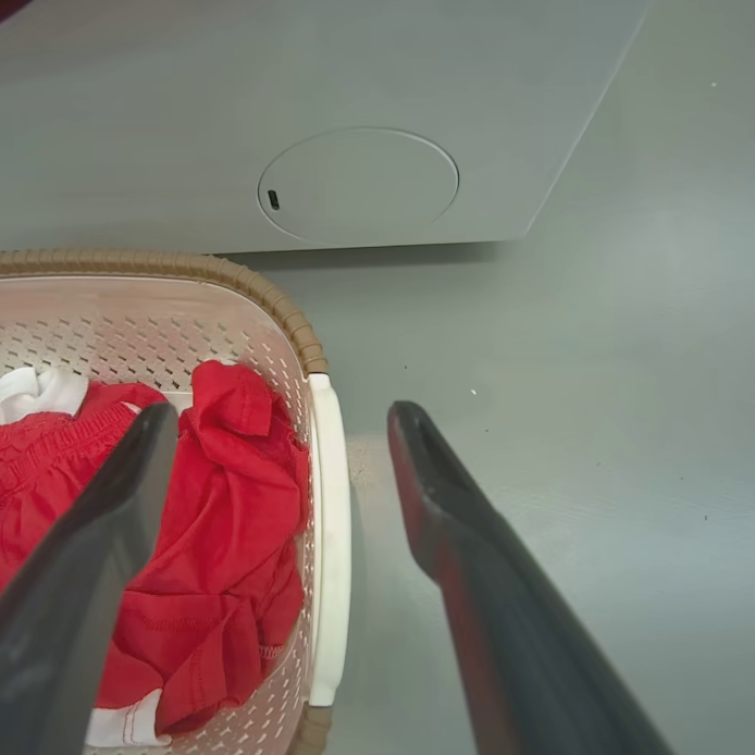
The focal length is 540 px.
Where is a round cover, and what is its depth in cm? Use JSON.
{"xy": [358, 185], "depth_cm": 29.1}
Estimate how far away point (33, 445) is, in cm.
28.5
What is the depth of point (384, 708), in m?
0.271
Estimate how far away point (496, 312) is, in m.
0.339
